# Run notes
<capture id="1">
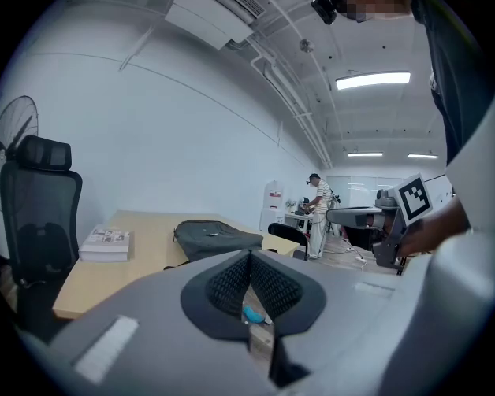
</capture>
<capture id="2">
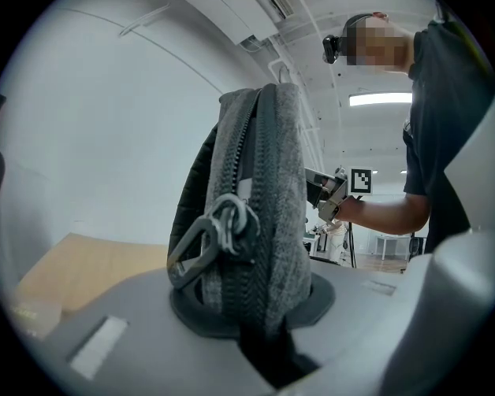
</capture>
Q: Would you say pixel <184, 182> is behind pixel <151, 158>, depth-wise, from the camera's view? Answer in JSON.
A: {"answer": true}
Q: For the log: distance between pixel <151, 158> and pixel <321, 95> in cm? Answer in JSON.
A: {"answer_cm": 307.2}
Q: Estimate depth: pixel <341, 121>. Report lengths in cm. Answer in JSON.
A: {"answer_cm": 221.3}
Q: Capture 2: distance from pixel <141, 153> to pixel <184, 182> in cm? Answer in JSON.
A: {"answer_cm": 30.7}
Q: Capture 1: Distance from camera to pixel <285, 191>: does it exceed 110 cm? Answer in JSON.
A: {"answer": true}
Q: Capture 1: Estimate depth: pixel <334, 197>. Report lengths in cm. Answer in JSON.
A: {"answer_cm": 182.3}
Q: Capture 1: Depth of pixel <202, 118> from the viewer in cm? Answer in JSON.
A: {"answer_cm": 108.1}
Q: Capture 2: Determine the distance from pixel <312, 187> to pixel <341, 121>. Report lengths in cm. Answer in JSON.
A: {"answer_cm": 351.1}
